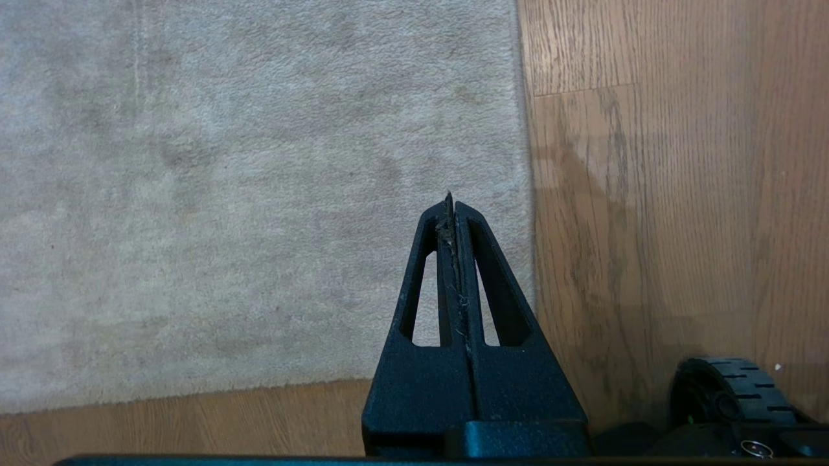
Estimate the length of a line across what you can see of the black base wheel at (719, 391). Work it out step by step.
Physical size ≈ 12.5 cm
Edges: (670, 392), (779, 390)
Size in pixels = √((779 - 670)² + (392 - 390)²) = 109 px
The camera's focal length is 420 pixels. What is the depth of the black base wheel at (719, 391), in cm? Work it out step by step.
Distance from the camera = focal length × physical size / size in pixels = 420 × 12.5 / 109 = 48.2 cm
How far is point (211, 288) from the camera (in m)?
0.570
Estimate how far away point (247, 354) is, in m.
0.583
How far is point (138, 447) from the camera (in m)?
0.611
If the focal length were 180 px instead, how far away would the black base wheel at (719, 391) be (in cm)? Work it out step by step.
Distance from the camera = focal length × physical size / size in pixels = 180 × 12.5 / 109 = 20.6 cm
